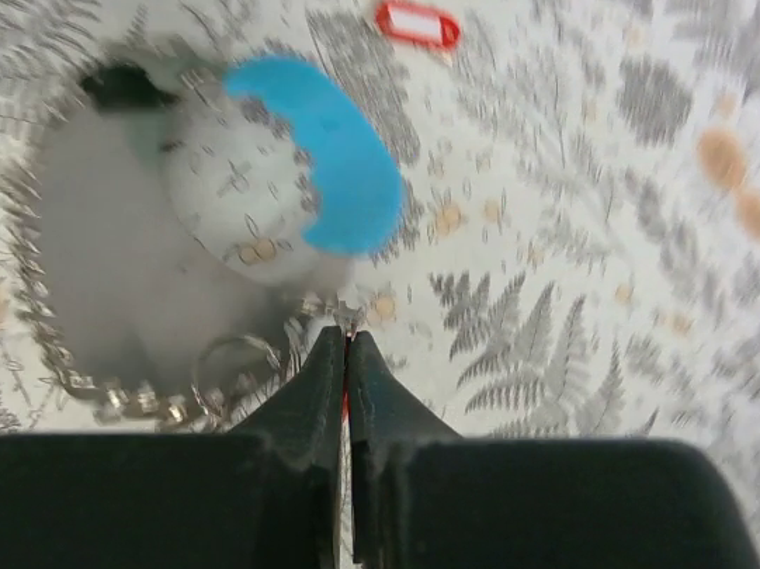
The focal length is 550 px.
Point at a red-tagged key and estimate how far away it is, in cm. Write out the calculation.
Position in the image: (403, 20)
Edges: (375, 13), (459, 35)
Apparent size = √((459 - 375)² + (35 - 13)²) = 87 px
Real size ≈ 4.8 cm
Distance from the camera = focal length · real size / apparent size = 550 · 4.8 / 87 = 30.3 cm
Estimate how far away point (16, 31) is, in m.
0.229
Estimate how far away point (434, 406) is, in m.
0.252
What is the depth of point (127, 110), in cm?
23.7
